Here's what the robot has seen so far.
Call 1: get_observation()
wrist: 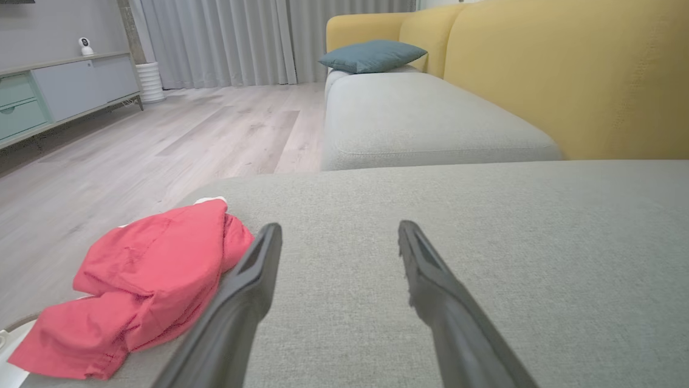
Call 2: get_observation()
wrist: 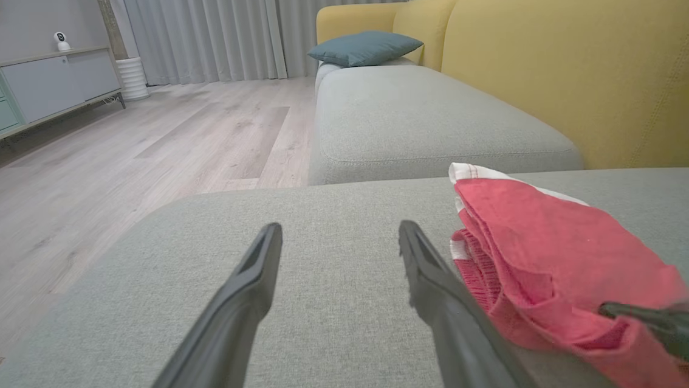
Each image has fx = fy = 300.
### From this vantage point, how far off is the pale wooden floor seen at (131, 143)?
1.71 m.

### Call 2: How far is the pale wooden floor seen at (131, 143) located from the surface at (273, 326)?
1.96 m.

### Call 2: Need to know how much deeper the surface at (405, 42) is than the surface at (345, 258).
1.34 m.

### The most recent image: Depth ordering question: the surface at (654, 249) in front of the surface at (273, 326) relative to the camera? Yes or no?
No.

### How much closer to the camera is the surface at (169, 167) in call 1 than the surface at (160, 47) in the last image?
1.80 m.

